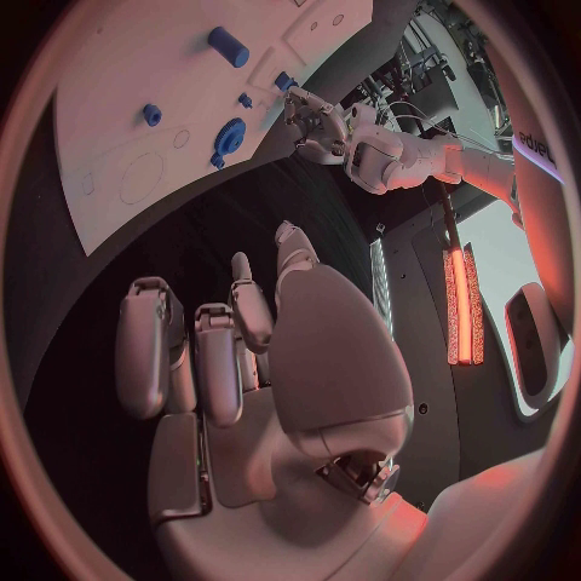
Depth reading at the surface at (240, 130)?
About 8.6 in
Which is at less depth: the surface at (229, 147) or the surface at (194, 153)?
The surface at (194, 153)
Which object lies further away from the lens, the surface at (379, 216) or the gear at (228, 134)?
The surface at (379, 216)
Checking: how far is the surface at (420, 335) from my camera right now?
About 48.5 in
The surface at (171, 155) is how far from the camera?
About 6.1 in
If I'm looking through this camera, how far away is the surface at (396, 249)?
About 77.6 in
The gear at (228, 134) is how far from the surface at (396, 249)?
About 95.6 in
